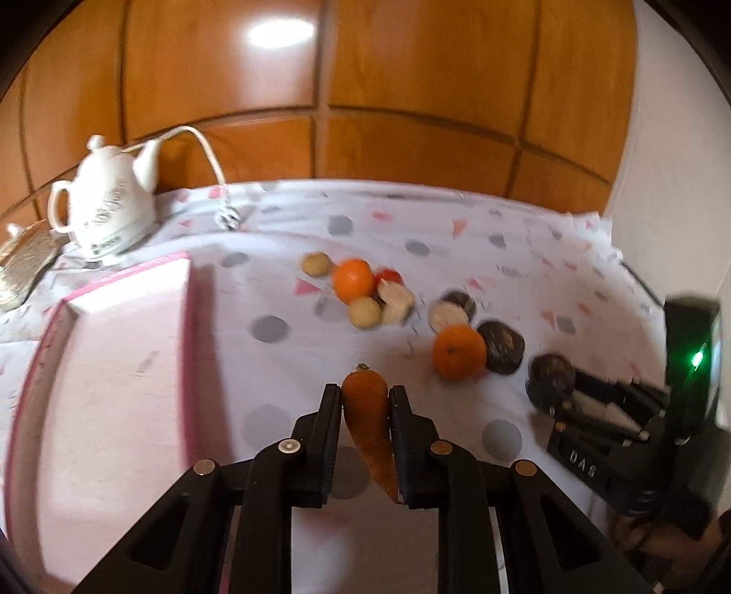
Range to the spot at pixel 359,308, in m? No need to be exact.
Somewhere near 0.22 meters.
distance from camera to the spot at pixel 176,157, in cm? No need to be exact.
The camera is 36 centimeters from the spot at pixel 176,157.
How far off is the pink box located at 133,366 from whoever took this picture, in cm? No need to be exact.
Around 17 centimeters.
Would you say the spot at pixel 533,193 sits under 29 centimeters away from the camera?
no
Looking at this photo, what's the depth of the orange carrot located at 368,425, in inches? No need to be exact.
4 inches from the camera.
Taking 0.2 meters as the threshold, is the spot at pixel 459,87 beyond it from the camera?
yes
